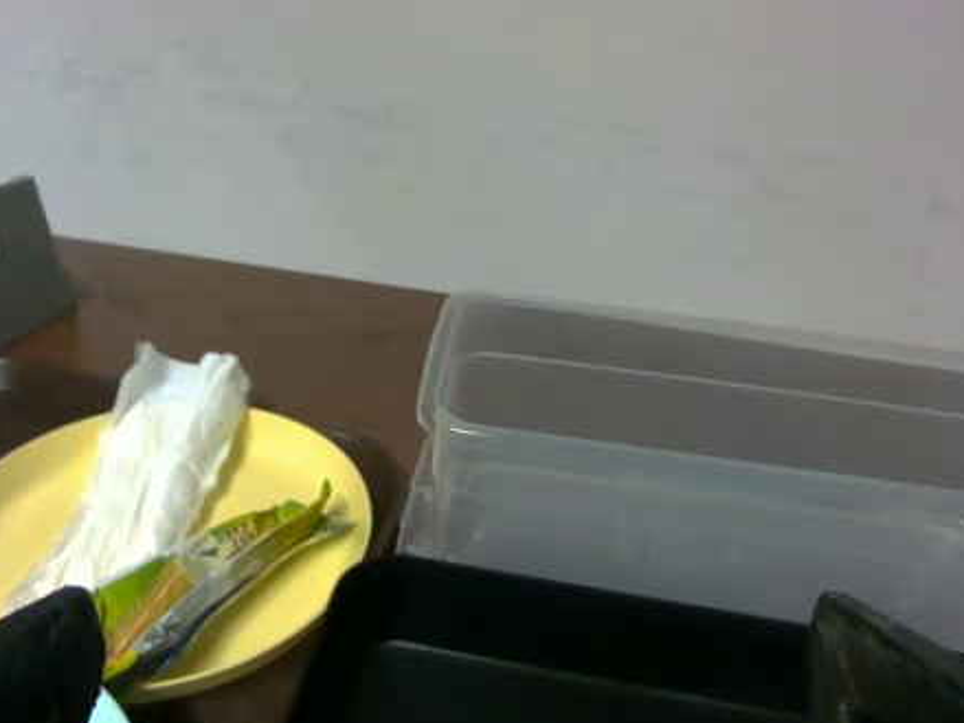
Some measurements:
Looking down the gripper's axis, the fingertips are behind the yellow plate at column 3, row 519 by 0.20 m.
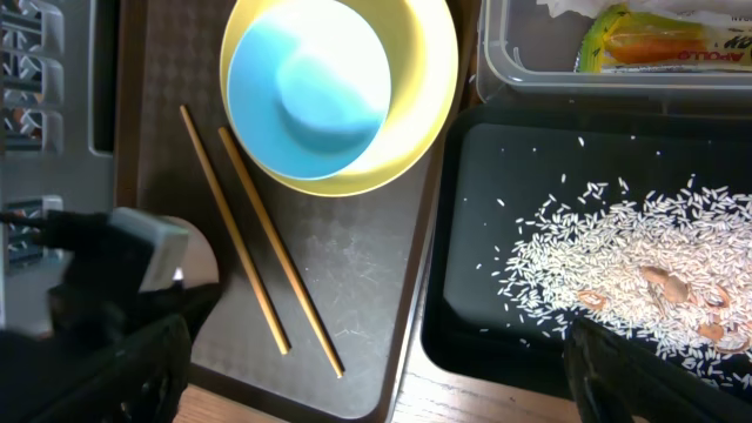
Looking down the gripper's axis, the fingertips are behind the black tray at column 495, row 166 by 0.19 m.
